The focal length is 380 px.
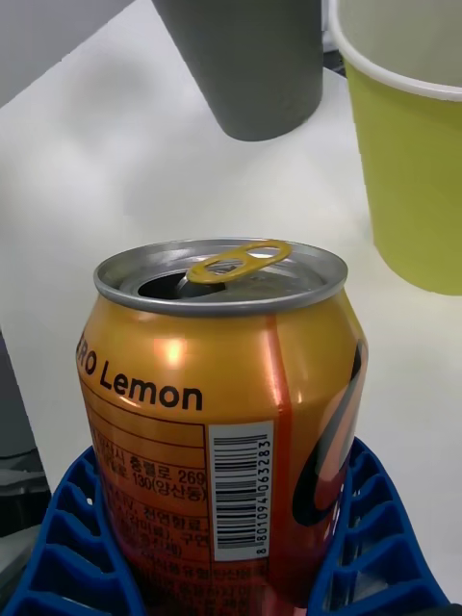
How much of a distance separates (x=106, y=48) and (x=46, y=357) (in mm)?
741

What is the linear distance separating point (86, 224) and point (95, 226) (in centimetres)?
2.1

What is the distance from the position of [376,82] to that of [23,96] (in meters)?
0.94

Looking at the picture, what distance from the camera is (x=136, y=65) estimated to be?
0.76 meters

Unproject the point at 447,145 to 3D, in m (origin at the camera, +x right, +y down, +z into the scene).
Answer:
(0.120, -0.090, 0.203)

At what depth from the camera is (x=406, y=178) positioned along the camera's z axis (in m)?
0.25

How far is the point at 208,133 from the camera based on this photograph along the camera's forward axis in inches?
23.17

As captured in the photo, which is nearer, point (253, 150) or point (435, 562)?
point (435, 562)

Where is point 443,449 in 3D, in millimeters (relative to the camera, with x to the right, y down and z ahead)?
(176, 113, 305)

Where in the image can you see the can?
[221,404]

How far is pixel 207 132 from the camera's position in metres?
0.59

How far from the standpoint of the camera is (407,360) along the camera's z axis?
344 millimetres

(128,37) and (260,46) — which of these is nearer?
(260,46)

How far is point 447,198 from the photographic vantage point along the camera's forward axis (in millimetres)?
242

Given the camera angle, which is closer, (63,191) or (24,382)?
(24,382)

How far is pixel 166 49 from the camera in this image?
29.46 inches

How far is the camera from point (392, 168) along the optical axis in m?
0.25

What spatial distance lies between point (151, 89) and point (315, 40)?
370mm
